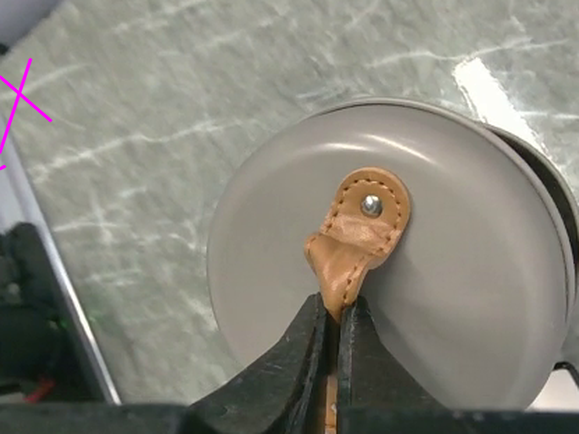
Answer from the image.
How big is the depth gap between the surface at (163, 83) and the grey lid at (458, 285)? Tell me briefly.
33.1 centimetres behind.
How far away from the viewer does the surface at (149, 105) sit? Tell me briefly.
Roughly 46.8 centimetres.
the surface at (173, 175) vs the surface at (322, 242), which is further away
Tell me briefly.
The surface at (173, 175), by depth.
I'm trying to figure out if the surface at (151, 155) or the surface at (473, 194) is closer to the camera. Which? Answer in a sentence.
It's the surface at (473, 194).
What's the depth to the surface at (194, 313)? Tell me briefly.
43.3 centimetres, roughly.
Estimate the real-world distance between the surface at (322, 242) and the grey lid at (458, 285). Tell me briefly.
Approximately 3.6 centimetres.
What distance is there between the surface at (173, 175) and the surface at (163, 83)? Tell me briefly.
approx 7.7 centimetres
